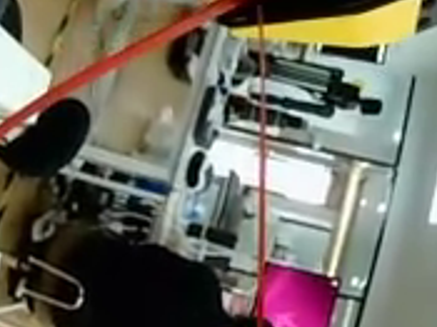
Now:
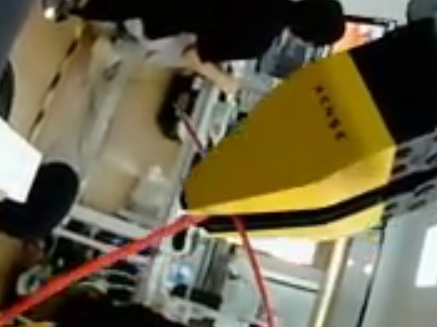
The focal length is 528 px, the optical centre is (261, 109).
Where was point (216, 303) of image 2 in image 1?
[231, 242]
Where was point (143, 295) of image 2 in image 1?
[158, 234]
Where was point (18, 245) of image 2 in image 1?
[32, 191]
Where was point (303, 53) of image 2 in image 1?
out of view
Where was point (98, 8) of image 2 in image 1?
out of view
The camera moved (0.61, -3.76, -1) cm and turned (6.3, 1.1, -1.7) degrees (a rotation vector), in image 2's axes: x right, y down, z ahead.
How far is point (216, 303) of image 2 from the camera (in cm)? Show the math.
Same point in image 1: (231, 242)
Lens distortion: too large to triangulate
Depth ≈ 304.5 cm
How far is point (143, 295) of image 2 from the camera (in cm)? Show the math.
Same point in image 1: (158, 234)
Lens distortion: too large to triangulate
Depth ≈ 188.8 cm
